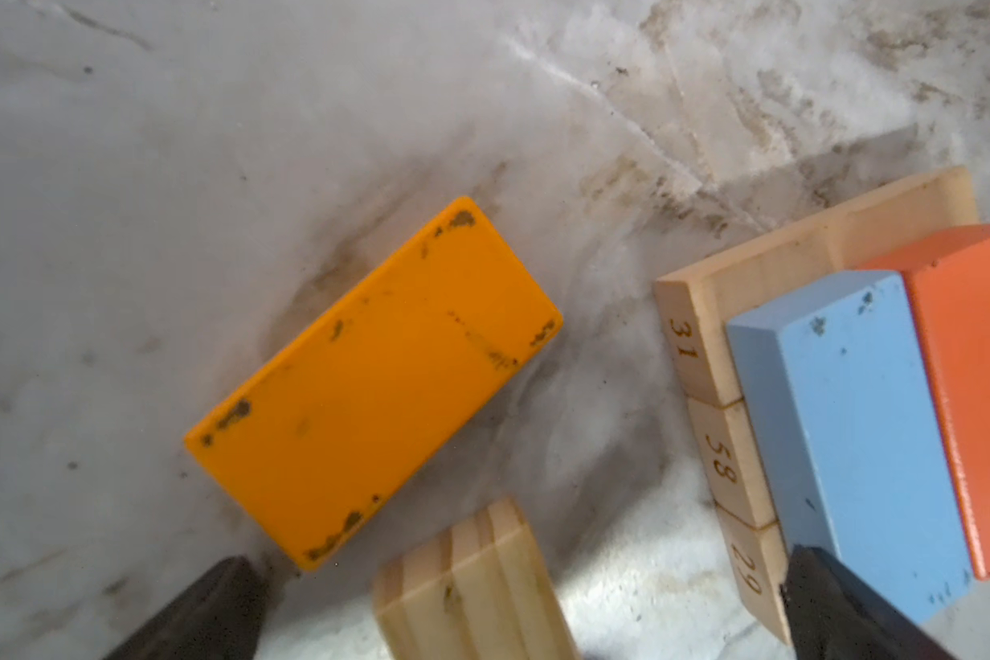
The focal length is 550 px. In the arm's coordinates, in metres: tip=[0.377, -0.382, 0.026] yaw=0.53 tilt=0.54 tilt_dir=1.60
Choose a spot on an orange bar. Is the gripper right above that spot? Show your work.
Orange bar: pixel (362, 397)
Spot straight below the gripper: (516, 584)
Gap right in the picture ≈ -0.026 m
Gap up in the picture ≈ 0.033 m
Picture right, in the arm's axes = (cos(yaw), sin(yaw)) = (cos(0.53), sin(0.53)) = (0.863, 0.506)
Picture up, in the arm's axes = (-sin(yaw), cos(yaw)) = (-0.506, 0.863)
Move = gap right × picture right + gap up × picture up = -0.026 × (0.863, 0.506) + 0.033 × (-0.506, 0.863) = (-0.039, 0.015) m
New position = tip + move = (0.377, -0.382) + (-0.039, 0.015) = (0.338, -0.367) m
Length of the move = √((-0.039)² + 0.015²) = 0.042 m
Lined up (within 0.02 m)? 0.042 ≥ 0.02, so no
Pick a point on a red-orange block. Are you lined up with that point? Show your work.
Red-orange block: pixel (967, 272)
Spot straight below the gripper: (516, 584)
Gap right in the picture ≈ 0.085 m
Gap up in the picture ≈ 0.051 m
Picture right, in the arm's axes = (cos(yaw), sin(yaw)) = (cos(0.53), sin(0.53)) = (0.863, 0.506)
Picture up, in the arm's axes = (-sin(yaw), cos(yaw)) = (-0.506, 0.863)
Move = gap right × picture right + gap up × picture up = 0.085 × (0.863, 0.506) + 0.051 × (-0.506, 0.863) = (0.048, 0.087) m
New position = tip + move = (0.377, -0.382) + (0.048, 0.087) = (0.425, -0.295) m
Length of the move = √(0.048² + 0.087²) = 0.099 m
Lined up (within 0.02 m)? 0.099 ≥ 0.02, so no
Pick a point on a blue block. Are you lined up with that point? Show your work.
Blue block: pixel (828, 353)
Spot straight below the gripper: (516, 584)
Gap right in the picture ≈ 0.054 m
Gap up in the picture ≈ 0.038 m
Picture right, in the arm's axes = (cos(yaw), sin(yaw)) = (cos(0.53), sin(0.53)) = (0.863, 0.506)
Picture up, in the arm's axes = (-sin(yaw), cos(yaw)) = (-0.506, 0.863)
Move = gap right × picture right + gap up × picture up = 0.054 × (0.863, 0.506) + 0.038 × (-0.506, 0.863) = (0.027, 0.060) m
New position = tip + move = (0.377, -0.382) + (0.027, 0.060) = (0.404, -0.322) m
Length of the move = √(0.027² + 0.060²) = 0.066 m
Lined up (within 0.02 m)? 0.066 ≥ 0.02, so no
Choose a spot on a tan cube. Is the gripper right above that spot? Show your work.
Tan cube: pixel (469, 614)
Spot straight below the gripper: (516, 584)
Gap right in the picture ≈ -0.008 m
Gap up in the picture ≈ -0.004 m
Picture right, in the arm's axes = (cos(yaw), sin(yaw)) = (cos(0.53), sin(0.53)) = (0.863, 0.506)
Picture up, in the arm's axes = (-sin(yaw), cos(yaw)) = (-0.506, 0.863)
Move = gap right × picture right + gap up × picture up = -0.008 × (0.863, 0.506) + (-0.004) × (-0.506, 0.863) = (-0.005, -0.008) m
New position = tip + move = (0.377, -0.382) + (-0.005, -0.008) = (0.372, -0.390) m
Length of the move = √((-0.005)² + (-0.008)²) = 0.009 m
Lined up (within 0.02 m)? 0.009 < 0.02, so yes
